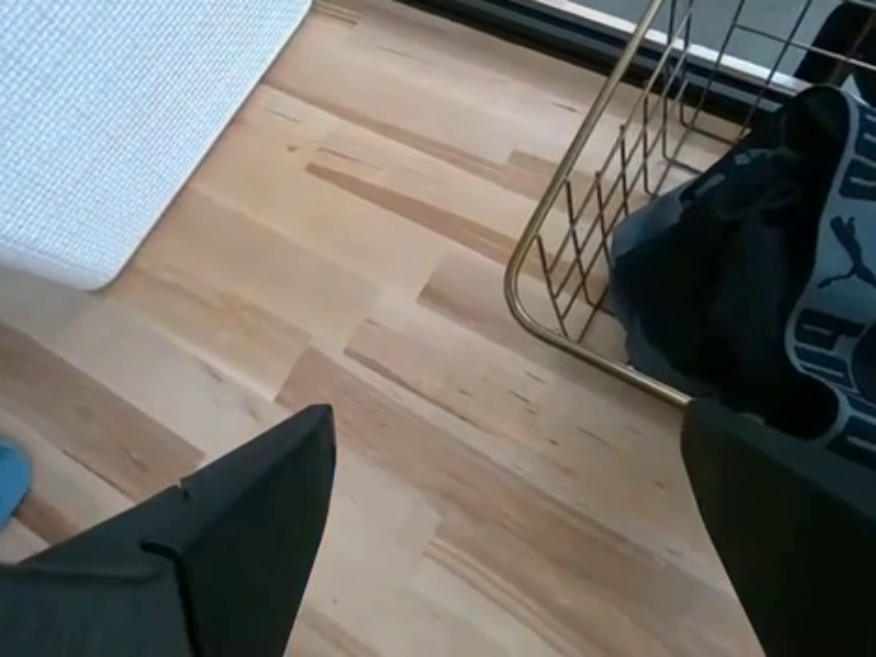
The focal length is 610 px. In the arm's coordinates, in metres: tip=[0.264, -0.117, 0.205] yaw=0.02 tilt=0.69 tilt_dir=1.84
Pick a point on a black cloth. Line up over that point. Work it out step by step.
Black cloth: at (850, 249)
Going straight down, the gripper lands at: (565, 480)
Gap right in the picture ≈ 0.112 m
Gap up in the picture ≈ 0.078 m
Picture right, in the arm's axes = (cos(yaw), sin(yaw)) = (cos(0.02), sin(0.02)) = (1.000, 0.020)
Picture up, in the arm's axes = (-sin(yaw), cos(yaw)) = (-0.020, 1.000)
Move = gap right · picture right + gap up · picture up = 0.112 · (1.000, 0.020) + 0.078 · (-0.020, 1.000) = (0.110, 0.080) m
Goal = tip + move = (0.264, -0.117) + (0.110, 0.080) = (0.374, -0.037) m
Distance to move = √(0.110² + 0.080²) = 0.136 m
Lined up already (within 0.02 m)? 0.136 ≥ 0.02, so no
